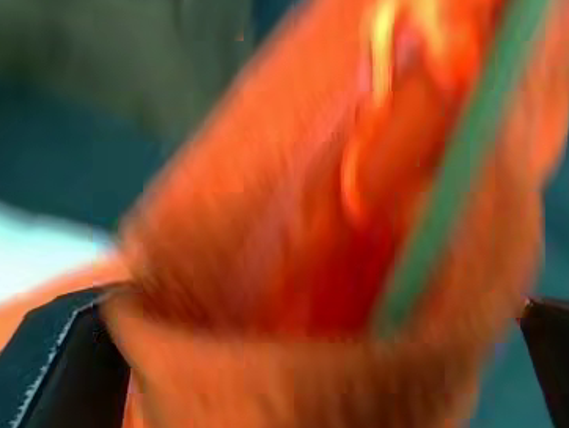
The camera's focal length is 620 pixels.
i need the depth for the spot at (121,328)
Answer in inches. 3.2 in
What distance is the spot at (456,359) from the camera at? Answer in inches. 3.2 in
What's the z-distance of the spot at (109,365) from the camera? Answer in inches. 3.3 in
Estimate the true distance between the spot at (21,395) and the spot at (565,354). Answer in inches. 2.8 in
How far is the spot at (109,365) from the spot at (456,359)? Answer in inches. 1.8 in
